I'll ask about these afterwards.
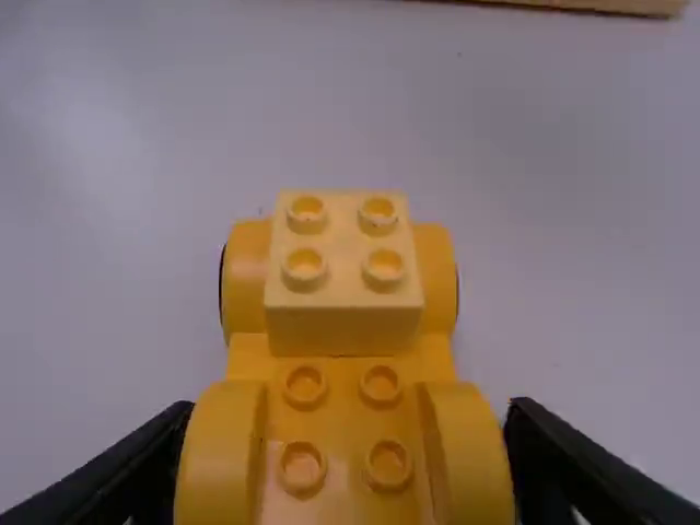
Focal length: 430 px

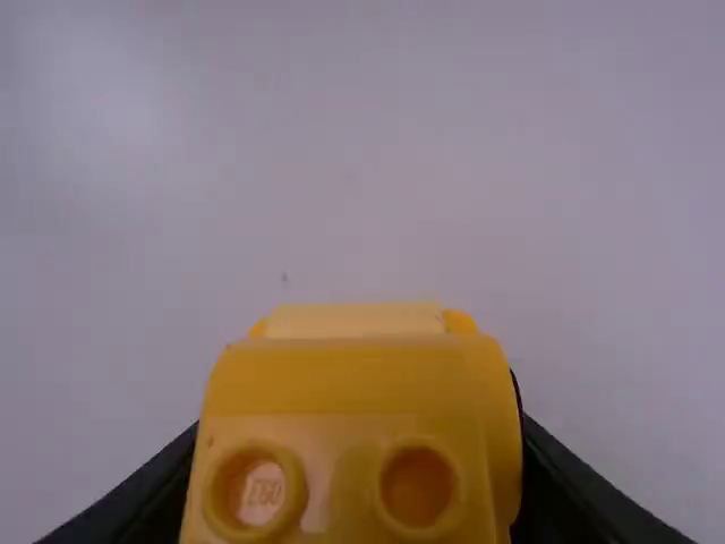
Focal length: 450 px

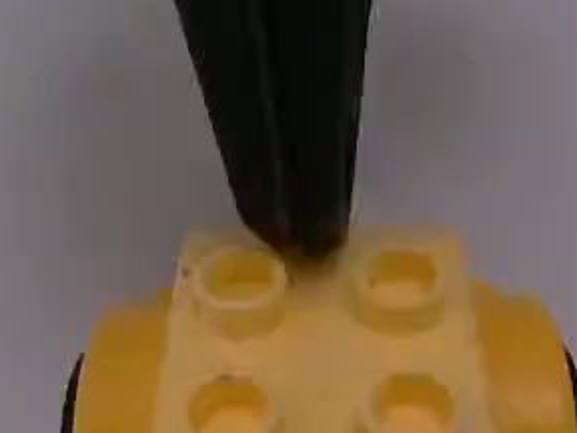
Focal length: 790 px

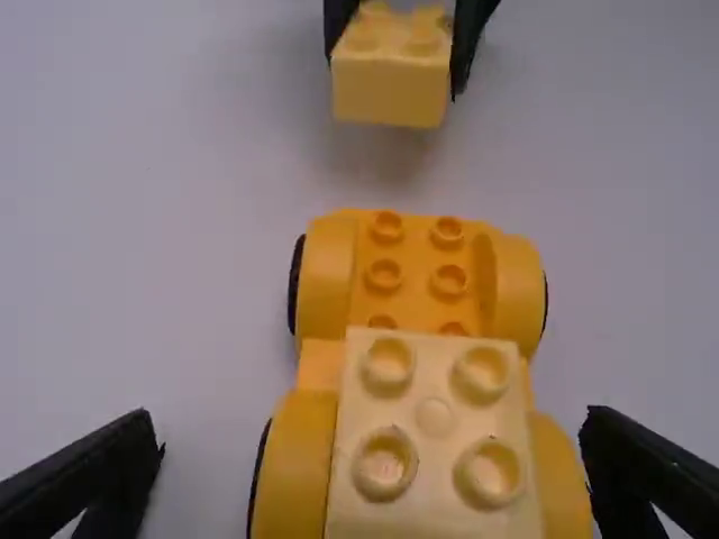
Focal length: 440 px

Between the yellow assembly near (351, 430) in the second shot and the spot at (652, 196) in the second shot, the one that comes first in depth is the yellow assembly near (351, 430) in the second shot.
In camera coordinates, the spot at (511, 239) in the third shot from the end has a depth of 127 millimetres.
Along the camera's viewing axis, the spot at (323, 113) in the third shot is 76 millimetres out.
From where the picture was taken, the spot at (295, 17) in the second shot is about 192 millimetres away.
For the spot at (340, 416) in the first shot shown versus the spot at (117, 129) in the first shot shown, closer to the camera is the spot at (340, 416) in the first shot shown.
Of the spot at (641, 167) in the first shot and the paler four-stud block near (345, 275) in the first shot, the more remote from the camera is the spot at (641, 167) in the first shot.
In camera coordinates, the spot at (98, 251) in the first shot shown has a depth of 144 millimetres.
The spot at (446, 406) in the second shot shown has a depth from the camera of 70 millimetres.
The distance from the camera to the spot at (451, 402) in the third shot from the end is 70 millimetres.
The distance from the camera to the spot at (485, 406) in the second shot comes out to 72 millimetres.
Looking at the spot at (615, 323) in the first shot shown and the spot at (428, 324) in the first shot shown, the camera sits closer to the spot at (428, 324) in the first shot shown.
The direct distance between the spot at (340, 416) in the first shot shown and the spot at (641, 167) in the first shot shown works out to 185 millimetres.
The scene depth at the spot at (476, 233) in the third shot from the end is 130 millimetres.
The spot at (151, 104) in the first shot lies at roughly 209 millimetres from the camera.
